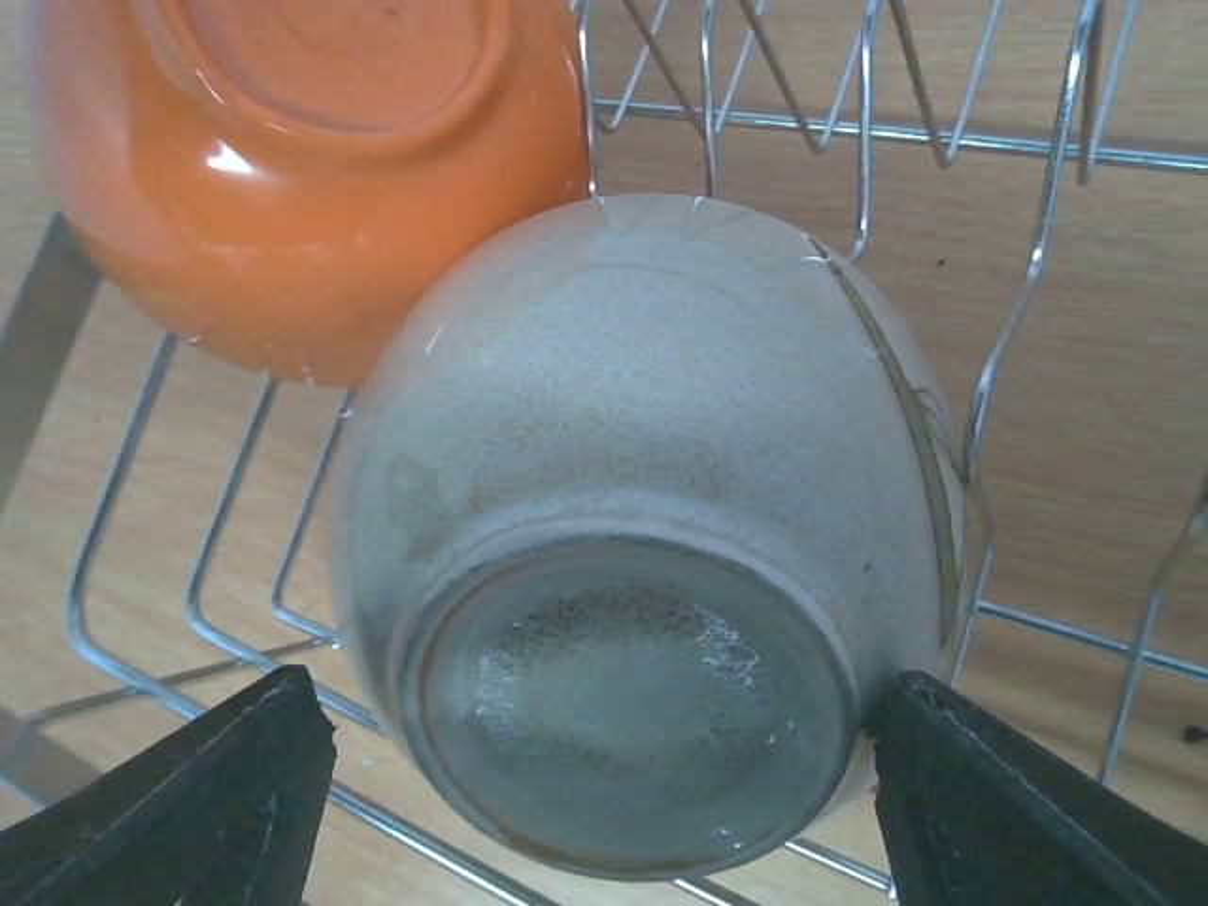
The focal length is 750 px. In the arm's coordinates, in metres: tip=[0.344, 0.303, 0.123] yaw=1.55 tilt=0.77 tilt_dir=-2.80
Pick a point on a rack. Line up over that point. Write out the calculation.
Rack: at (706, 104)
Where the gripper would land: (603, 710)
Error right in the image ≈ -0.002 m
Error up in the image ≈ 0.173 m
Image right, in the arm's axes = (cos(yaw), sin(yaw)) = (cos(1.55), sin(1.55)) = (0.021, 1.000)
Image up, in the arm's axes = (-sin(yaw), cos(yaw)) = (-1.000, 0.021)
Move = error right * image right + error up * image up = -0.002 * (0.021, 1.000) + 0.173 * (-1.000, 0.021) = (-0.173, 0.002) m
Target = tip + move = (0.344, 0.303) + (-0.173, 0.002) = (0.171, 0.305) m
Length of the move = sqrt((-0.173)^2 + 0.002^2) = 0.173 m
Lined up to begin with (within 0.02 m)? 0.173 >= 0.02, so no
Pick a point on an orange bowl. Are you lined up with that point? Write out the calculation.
Orange bowl: at (274, 168)
Where the gripper would land: (603, 710)
Error right in the image ≈ -0.053 m
Error up in the image ≈ 0.083 m
Image right, in the arm's axes = (cos(yaw), sin(yaw)) = (cos(1.55), sin(1.55)) = (0.021, 1.000)
Image up, in the arm's axes = (-sin(yaw), cos(yaw)) = (-1.000, 0.021)
Move = error right * image right + error up * image up = -0.053 * (0.021, 1.000) + 0.083 * (-1.000, 0.021) = (-0.084, -0.051) m
Target = tip + move = (0.344, 0.303) + (-0.084, -0.051) = (0.260, 0.252) m
Length of the move = sqrt((-0.084)^2 + (-0.051)^2) = 0.098 m
Lined up (within 0.02 m)? 0.098 >= 0.02, so no
